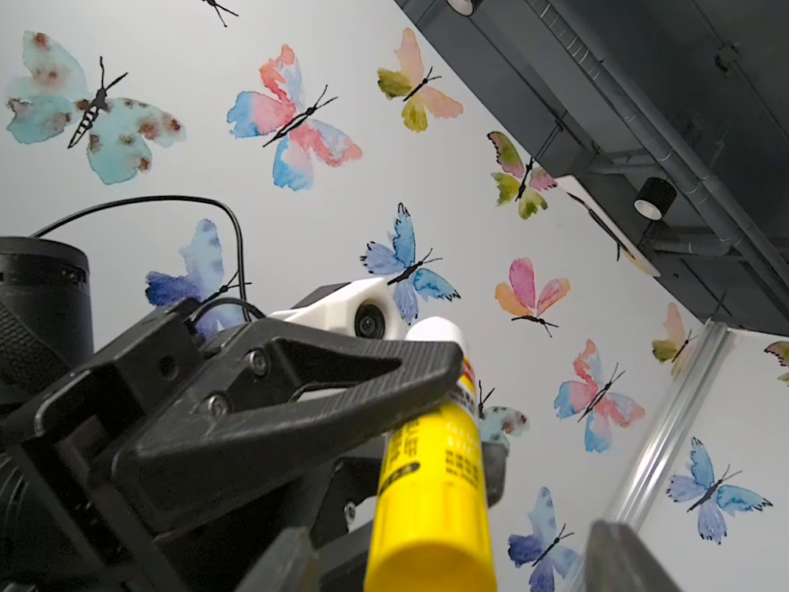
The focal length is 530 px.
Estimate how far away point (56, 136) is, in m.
0.506
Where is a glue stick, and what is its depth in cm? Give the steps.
Location: (435, 527)
Edge pixels: (375, 508), (485, 496)
Apparent size = √((485 − 375)² + (508 − 496)²) = 111 px
True size ≈ 2.1 cm
Depth = focal length × true size / apparent size = 530 × 2.1 / 111 = 10.0 cm
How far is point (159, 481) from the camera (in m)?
0.115
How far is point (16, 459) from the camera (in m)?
0.116
